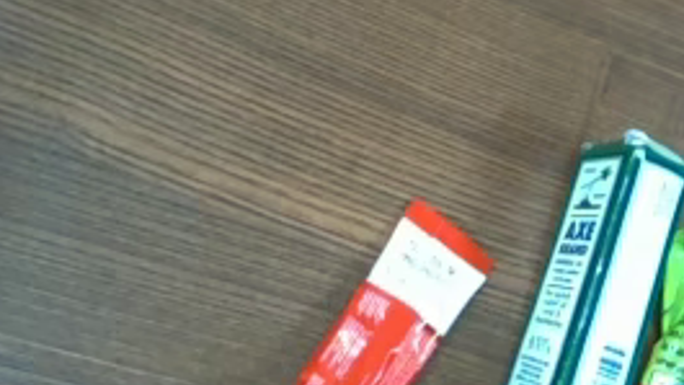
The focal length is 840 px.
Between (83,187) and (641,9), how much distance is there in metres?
0.205

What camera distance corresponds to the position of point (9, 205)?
0.248 meters

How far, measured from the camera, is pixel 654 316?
0.259m

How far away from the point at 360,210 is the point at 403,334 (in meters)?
0.042

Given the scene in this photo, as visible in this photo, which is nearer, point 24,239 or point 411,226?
point 24,239

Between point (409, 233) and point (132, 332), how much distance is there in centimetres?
9.0

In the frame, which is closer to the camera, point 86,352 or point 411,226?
point 86,352

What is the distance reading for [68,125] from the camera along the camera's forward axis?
0.829 ft

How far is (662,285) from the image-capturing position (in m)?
0.261

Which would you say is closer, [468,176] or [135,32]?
[135,32]

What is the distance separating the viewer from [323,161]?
27.1 cm

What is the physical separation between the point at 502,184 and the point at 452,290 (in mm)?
42

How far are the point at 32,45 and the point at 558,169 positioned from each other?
0.580 ft

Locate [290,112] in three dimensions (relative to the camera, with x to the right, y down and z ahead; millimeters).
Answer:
(-16, -26, 269)

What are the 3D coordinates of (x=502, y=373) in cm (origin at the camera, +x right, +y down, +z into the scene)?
(5.3, 6.0, 28.1)

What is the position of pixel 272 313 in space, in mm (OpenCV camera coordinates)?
(-21, 37, 264)

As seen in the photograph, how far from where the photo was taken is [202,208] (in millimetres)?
261

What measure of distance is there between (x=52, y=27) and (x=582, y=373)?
19.0cm

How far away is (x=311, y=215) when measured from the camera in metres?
0.269

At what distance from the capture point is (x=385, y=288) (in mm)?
265

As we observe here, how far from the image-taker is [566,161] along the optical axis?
0.956 feet
